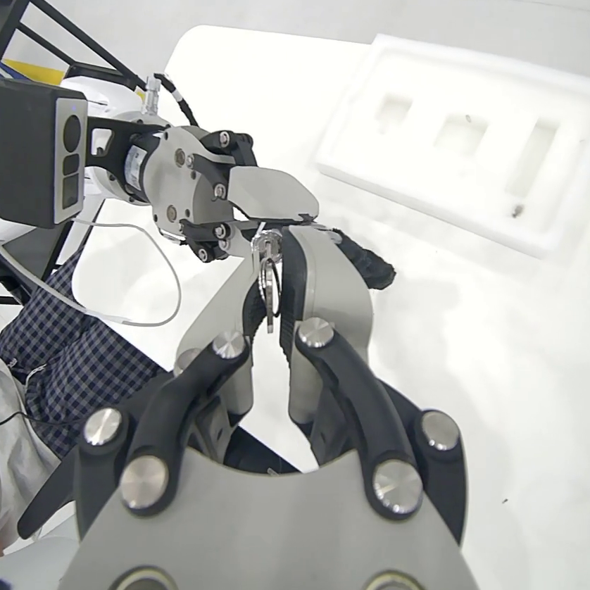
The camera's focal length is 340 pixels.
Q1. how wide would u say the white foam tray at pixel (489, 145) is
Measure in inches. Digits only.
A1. 8.4

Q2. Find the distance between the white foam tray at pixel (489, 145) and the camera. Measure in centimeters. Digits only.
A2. 39.7

